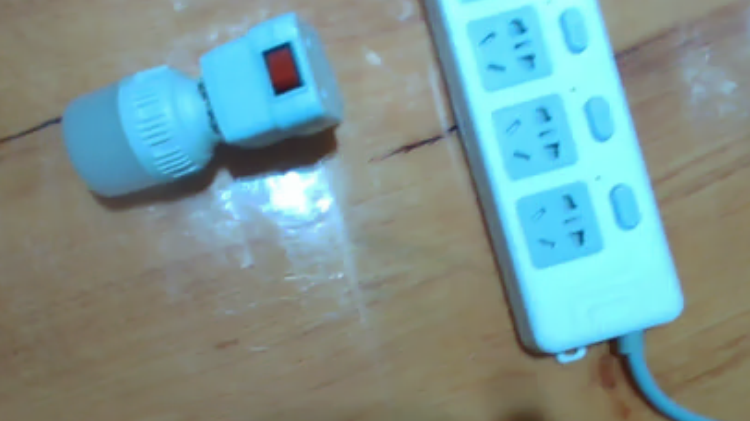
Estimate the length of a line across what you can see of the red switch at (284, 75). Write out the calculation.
Physical size: about 1.8 cm
Opposite edges: (276, 48), (289, 91)
Size in pixels = sqrt((289 - 276)^2 + (91 - 48)^2) = 45 px
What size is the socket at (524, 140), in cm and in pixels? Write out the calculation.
Physical size: about 3.3 cm
Opposite edges: (499, 147), (570, 128)
Size in pixels = sqrt((570 - 499)^2 + (147 - 128)^2) = 73 px
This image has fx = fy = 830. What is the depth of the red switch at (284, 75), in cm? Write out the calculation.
Depth = focal length * physical size / size in pixels = 830 * 1.8 / 45 = 33.2 cm
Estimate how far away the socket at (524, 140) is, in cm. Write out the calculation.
Depth = focal length * physical size / size in pixels = 830 * 3.3 / 73 = 37.5 cm
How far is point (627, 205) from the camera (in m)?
0.384
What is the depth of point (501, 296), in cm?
41.8
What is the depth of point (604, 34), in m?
0.386
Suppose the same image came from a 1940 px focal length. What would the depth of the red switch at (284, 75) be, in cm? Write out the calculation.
Depth = focal length * physical size / size in pixels = 1940 * 1.8 / 45 = 77.6 cm
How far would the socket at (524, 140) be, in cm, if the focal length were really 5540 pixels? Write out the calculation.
Depth = focal length * physical size / size in pixels = 5540 * 3.3 / 73 = 250.4 cm
